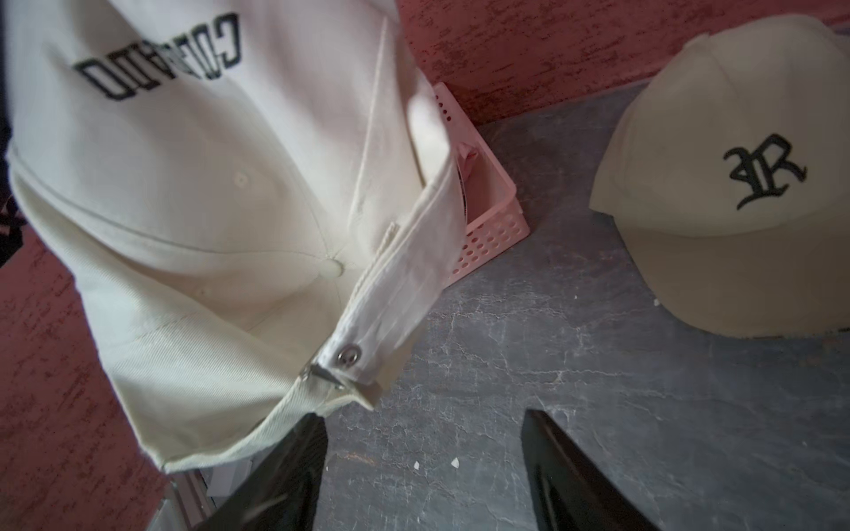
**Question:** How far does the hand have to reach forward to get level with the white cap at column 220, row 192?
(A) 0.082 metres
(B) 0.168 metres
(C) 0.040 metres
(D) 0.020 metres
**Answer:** A

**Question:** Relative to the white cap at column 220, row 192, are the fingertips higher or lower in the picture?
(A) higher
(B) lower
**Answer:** B

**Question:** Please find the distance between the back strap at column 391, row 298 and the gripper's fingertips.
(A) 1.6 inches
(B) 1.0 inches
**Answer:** A

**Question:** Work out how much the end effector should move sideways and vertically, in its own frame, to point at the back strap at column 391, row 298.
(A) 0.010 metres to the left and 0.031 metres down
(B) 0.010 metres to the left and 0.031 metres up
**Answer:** B

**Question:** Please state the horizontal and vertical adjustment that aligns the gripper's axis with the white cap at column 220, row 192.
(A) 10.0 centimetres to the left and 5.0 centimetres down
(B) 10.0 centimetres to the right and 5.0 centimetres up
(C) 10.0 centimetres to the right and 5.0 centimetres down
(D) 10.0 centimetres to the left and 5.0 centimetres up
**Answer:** D

